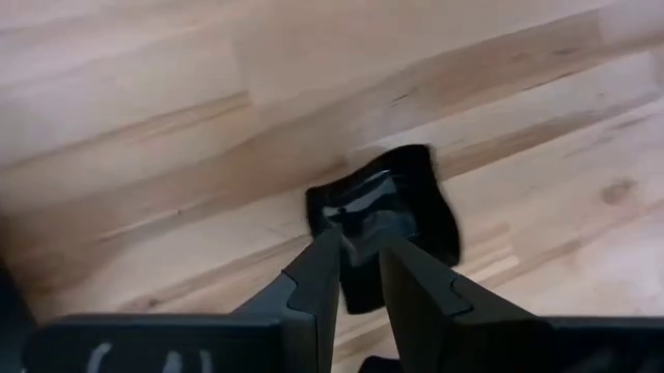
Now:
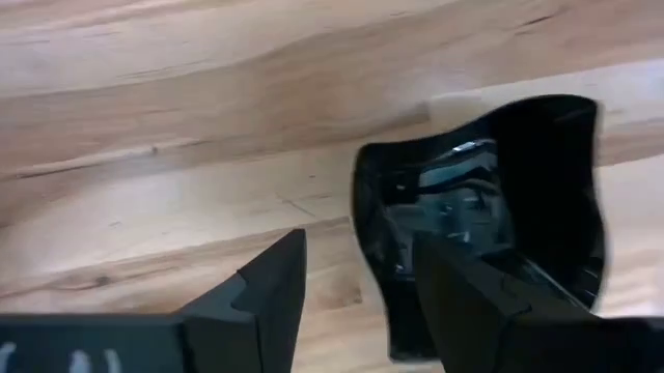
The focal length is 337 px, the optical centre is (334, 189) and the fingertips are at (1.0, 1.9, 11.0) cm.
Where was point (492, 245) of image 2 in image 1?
[403, 236]
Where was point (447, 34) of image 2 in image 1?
[349, 114]
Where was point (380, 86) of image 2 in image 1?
[313, 151]
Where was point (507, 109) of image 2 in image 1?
[384, 155]
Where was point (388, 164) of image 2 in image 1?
[326, 197]
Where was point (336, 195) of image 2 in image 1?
[298, 220]
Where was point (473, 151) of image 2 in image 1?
[380, 178]
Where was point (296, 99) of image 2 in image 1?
[263, 167]
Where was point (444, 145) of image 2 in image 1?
[358, 179]
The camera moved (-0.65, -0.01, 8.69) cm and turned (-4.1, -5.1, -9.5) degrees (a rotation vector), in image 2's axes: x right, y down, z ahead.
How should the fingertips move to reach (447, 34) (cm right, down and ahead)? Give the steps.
In image 1: (349, 114)
Lens distortion: small
With the camera's turn undone = (349, 114) rotated by (4.1, 5.1, 9.5) degrees = (394, 94)
Parallax in y = 94 - 34 = 60 px
Pixels from centre = 94 - 189 = -95 px
Depth = (focal length * move down - pixels from centre * move ahead) / parallax = (337 * (-0.01) - (-95) * 8.69) / 60 = (-3.37 - (-825.55)) / 60 = 822.18 / 60 = 13.7 cm
Right of the camera = (x - centre x) * depth / focal length = (447 - 334) * 13.7 / 337 = 4.6 cm
Down from the camera = (y - centre y) * depth / focal length = (34 - 189) * 13.7 / 337 = -6.3 cm
From the fingertips = (right, down, depth) - fingertips = (4.6, -6.3, 13.7) - (1.0, 1.9, 11.0) = (3.6, -8.2, 2.7) cm
Would the fingertips close on that exact spot? no
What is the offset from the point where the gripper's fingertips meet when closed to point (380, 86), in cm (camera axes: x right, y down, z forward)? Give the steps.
In image 1: (313, 151)
Lens distortion: small
With the camera's turn undone = (313, 151) rotated by (4.1, 5.1, 9.5) degrees = (351, 126)
Parallax in y = 126 - 86 = 40 px
Pixels from centre = 126 - 189 = -63 px
Depth = (focal length * move down - pixels from centre * move ahead) / parallax = (337 * (-0.01) - (-63) * 8.69) / 40 = (-3.37 - (-547.47)) / 40 = 544.1 / 40 = 13.6 cm
Right of the camera = (x - centre x) * depth / focal length = (380 - 334) * 13.6 / 337 = 1.9 cm
Down from the camera = (y - centre y) * depth / focal length = (86 - 189) * 13.6 / 337 = -4.2 cm
From the fingertips = (right, down, depth) - fingertips = (1.9, -4.2, 13.6) - (1.0, 1.9, 11.0) = (0.9, -6.1, 2.6) cm
Would the fingertips close on that exact spot? no
